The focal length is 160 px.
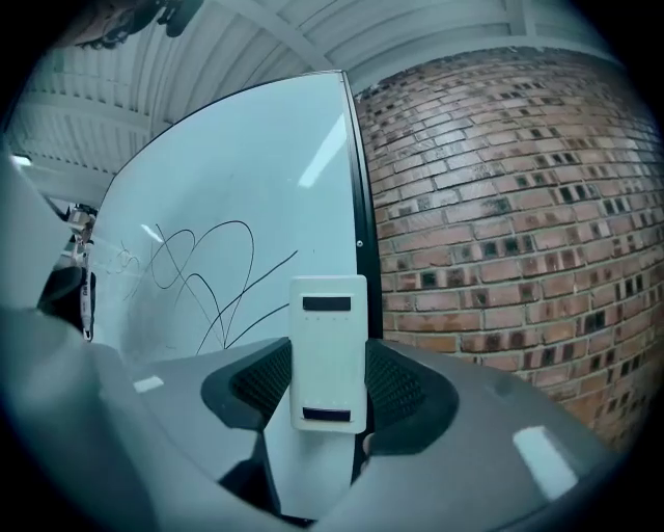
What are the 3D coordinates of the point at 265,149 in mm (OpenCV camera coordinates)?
(-93, -160, 178)

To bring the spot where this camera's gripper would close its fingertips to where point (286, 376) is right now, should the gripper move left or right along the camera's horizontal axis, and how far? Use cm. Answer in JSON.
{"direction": "left", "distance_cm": 2.1}

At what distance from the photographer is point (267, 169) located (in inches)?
6.64

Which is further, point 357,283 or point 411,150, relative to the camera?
point 411,150

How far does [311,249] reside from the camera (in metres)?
0.14

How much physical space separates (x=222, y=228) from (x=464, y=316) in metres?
0.55

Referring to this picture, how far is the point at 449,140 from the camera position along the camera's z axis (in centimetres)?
40.9

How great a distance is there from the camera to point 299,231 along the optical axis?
0.15 m

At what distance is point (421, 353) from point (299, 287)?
0.257 ft

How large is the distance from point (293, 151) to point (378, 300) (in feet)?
0.66

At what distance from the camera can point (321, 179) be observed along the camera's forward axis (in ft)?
0.52

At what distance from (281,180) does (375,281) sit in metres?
0.15

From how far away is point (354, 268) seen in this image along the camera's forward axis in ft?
0.44

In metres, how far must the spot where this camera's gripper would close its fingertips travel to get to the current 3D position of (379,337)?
0.05

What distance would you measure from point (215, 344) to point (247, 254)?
0.10 metres

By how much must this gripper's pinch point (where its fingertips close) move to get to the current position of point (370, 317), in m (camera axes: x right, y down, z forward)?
(0.039, -0.010, 0.018)

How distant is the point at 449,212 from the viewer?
40.6 cm

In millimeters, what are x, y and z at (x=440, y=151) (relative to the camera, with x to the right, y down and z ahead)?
(395, -417, 432)

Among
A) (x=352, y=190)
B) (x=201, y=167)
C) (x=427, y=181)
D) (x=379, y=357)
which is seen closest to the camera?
(x=379, y=357)

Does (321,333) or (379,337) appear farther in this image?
(379,337)

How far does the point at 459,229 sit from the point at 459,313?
242mm

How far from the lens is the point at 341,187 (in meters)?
0.15

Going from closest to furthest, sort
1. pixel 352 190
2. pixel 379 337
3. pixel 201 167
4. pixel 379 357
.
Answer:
pixel 379 357
pixel 379 337
pixel 352 190
pixel 201 167

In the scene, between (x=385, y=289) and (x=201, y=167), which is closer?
(x=201, y=167)

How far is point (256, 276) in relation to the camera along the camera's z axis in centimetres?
14.1

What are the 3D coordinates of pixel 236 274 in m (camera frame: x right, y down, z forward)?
(-0.096, 0.010, 0.143)

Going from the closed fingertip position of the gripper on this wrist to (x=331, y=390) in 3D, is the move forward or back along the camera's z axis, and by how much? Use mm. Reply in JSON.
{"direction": "back", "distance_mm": 22}
